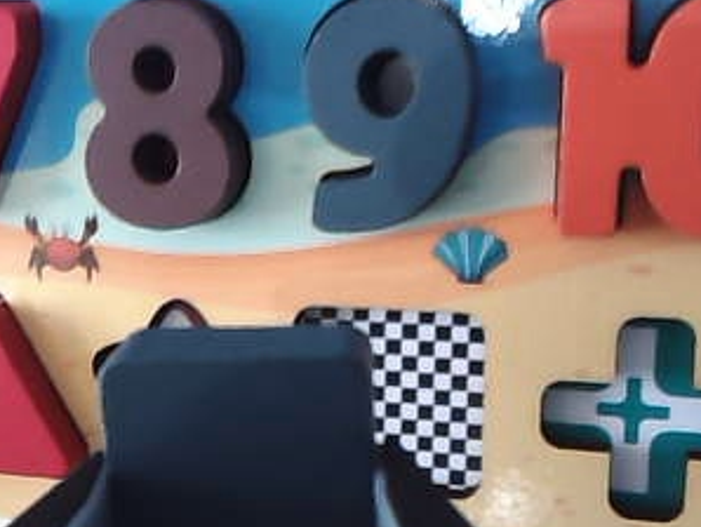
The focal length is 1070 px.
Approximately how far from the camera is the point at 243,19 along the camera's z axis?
0.630 ft

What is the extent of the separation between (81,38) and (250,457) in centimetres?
11.7

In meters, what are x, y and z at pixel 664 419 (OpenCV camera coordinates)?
(0.056, 0.028, 0.192)

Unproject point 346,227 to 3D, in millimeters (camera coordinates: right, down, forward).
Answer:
(-1, -6, 190)

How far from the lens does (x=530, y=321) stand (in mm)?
191

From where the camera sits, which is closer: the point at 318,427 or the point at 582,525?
the point at 318,427

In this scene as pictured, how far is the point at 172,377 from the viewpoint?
0.108 meters

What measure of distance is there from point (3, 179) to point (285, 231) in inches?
2.30

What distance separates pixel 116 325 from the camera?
21.0cm

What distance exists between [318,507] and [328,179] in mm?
89

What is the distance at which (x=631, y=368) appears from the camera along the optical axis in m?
0.192

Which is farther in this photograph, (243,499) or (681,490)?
(681,490)

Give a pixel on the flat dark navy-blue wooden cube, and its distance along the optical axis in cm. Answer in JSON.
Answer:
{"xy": [241, 459], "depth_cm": 10.9}

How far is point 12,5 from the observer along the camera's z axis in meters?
0.198

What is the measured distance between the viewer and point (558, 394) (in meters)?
0.196

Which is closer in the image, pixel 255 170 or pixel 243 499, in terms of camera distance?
pixel 243 499

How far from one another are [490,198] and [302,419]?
0.089 metres

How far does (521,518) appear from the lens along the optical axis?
19.9cm
